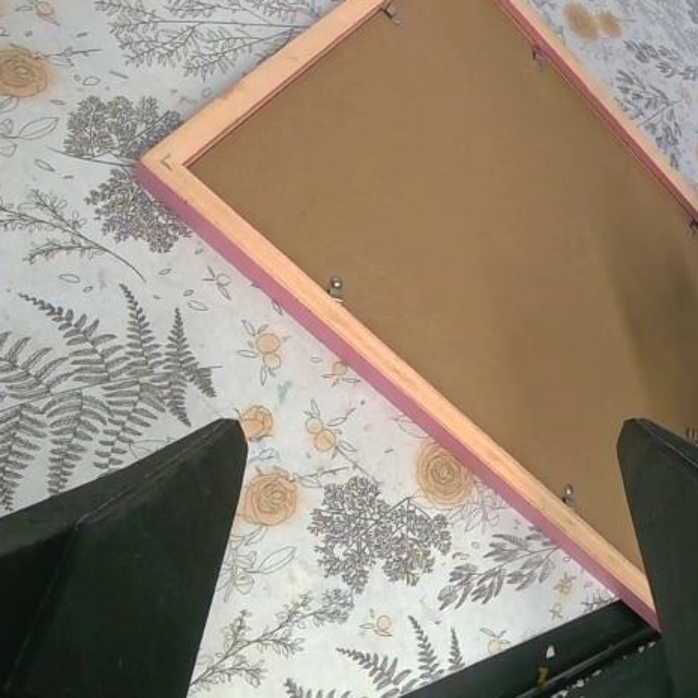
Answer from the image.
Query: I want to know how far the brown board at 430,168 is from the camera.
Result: approximately 433 millimetres
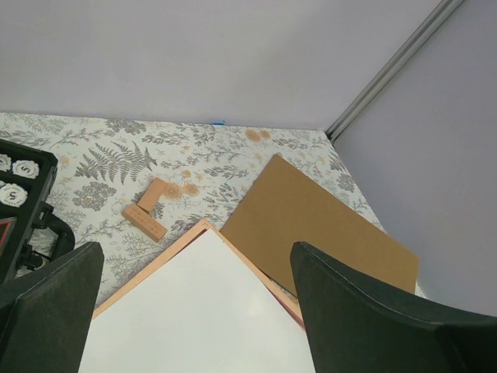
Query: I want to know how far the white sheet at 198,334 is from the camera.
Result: approximately 515 millimetres
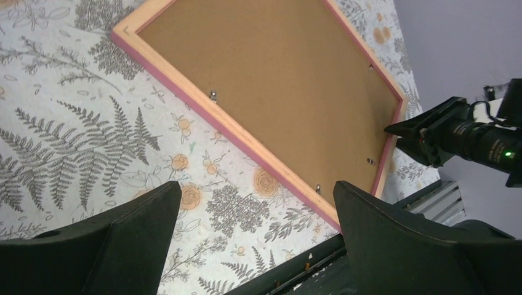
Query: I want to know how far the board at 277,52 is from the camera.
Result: approximately 389 millimetres
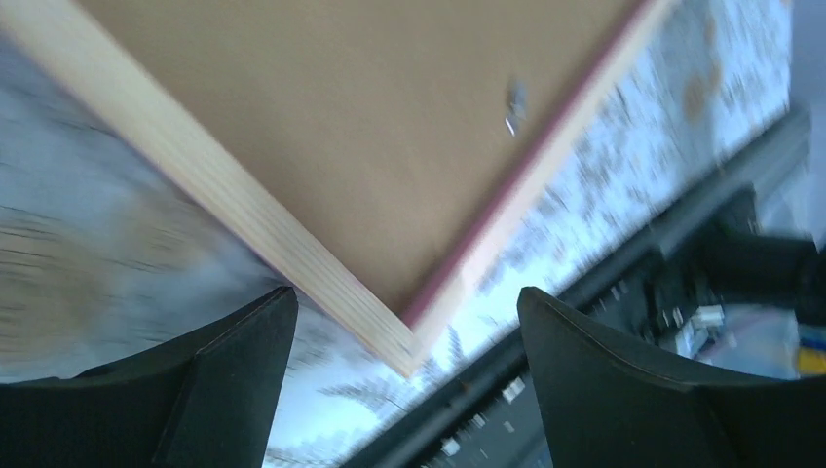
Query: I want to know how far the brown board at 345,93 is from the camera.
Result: approximately 155 millimetres
